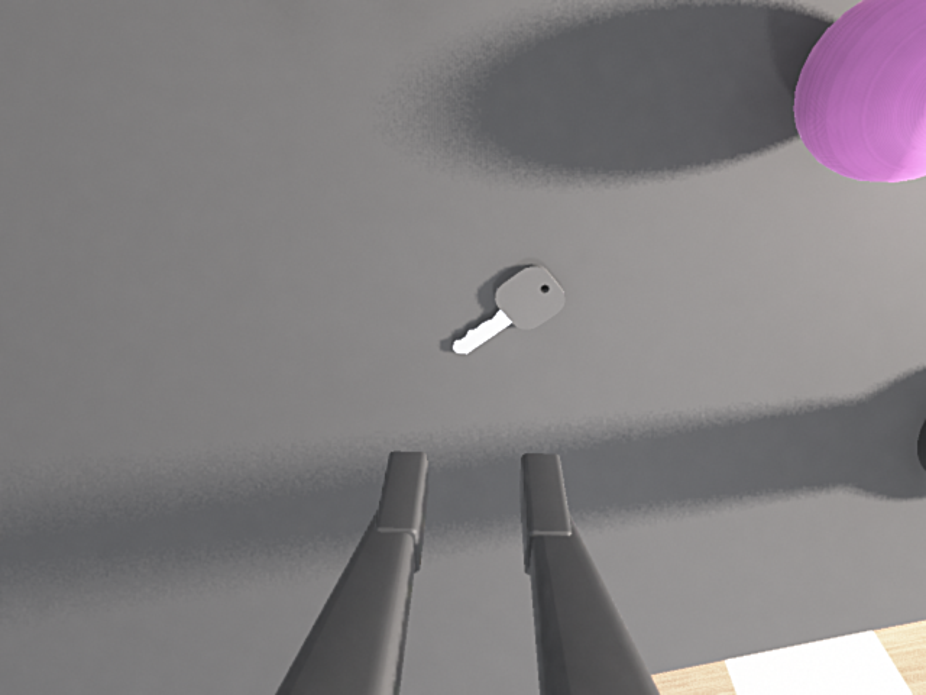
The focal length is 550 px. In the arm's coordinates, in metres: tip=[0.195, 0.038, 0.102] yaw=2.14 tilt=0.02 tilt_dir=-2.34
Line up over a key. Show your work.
Key: at (518, 306)
Where the gripper would land: (479, 290)
Error right in the image ≈ 0.018 m
Error up in the image ≈ -0.005 m
Image right, in the arm's axes = (cos(yaw), sin(yaw)) = (cos(2.14), sin(2.14)) = (-0.539, 0.842)
Image up, in the arm's axes = (-sin(yaw), cos(yaw)) = (-0.842, -0.539)
Move = error right * image right + error up * image up = 0.018 * (-0.539, 0.842) + (-0.005) * (-0.842, -0.539) = (-0.005, 0.018) m
Goal = tip + move = (0.195, 0.038) + (-0.005, 0.018) = (0.190, 0.056) m
Distance to move = sqrt((-0.005)^2 + 0.018^2) = 0.019 m
Lined up already (within 0.02 m)? 0.019 < 0.02, so yes
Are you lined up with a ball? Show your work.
Ball: at (867, 93)
Where the gripper would land: (479, 290)
Error right in the image ≈ 0.109 m
Error up in the image ≈ 0.085 m
Image right, in the arm's axes = (cos(yaw), sin(yaw)) = (cos(2.14), sin(2.14)) = (-0.539, 0.842)
Image up, in the arm's axes = (-sin(yaw), cos(yaw)) = (-0.842, -0.539)
Move = error right * image right + error up * image up = 0.109 * (-0.539, 0.842) + 0.085 * (-0.842, -0.539) = (-0.130, 0.046) m
Goal = tip + move = (0.195, 0.038) + (-0.130, 0.046) = (0.065, 0.084) m
Distance to move = sqrt((-0.130)^2 + 0.046^2) = 0.138 m
Lined up (within 0.02 m)? 0.138 >= 0.02, so no
